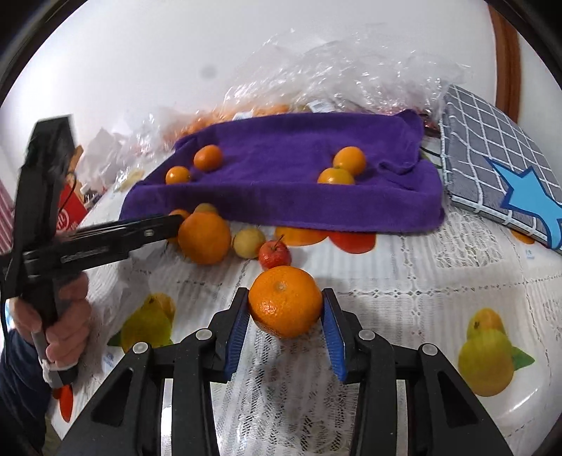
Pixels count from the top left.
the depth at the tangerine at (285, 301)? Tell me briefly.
9.9 cm from the camera.
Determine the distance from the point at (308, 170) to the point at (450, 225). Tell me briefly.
Straight line: 16.0 cm.
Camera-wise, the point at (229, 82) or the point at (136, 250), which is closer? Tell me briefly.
The point at (136, 250), I think.
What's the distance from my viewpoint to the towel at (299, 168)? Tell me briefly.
Approximately 23.9 cm.
